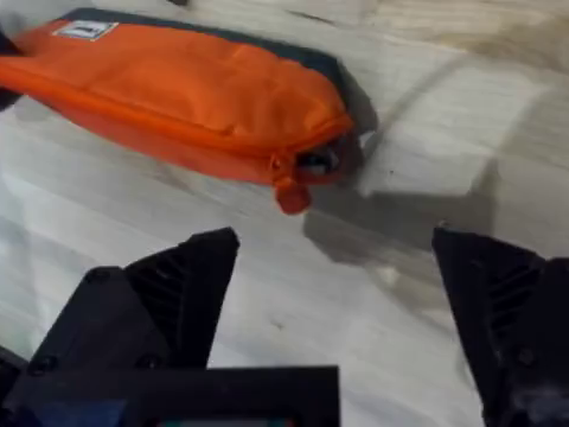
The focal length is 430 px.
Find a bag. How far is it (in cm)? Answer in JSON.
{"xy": [215, 99], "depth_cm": 20.3}
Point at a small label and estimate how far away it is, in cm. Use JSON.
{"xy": [88, 30], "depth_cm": 26.1}
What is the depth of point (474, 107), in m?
0.239
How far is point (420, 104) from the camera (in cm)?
24.9
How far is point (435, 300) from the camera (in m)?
0.273
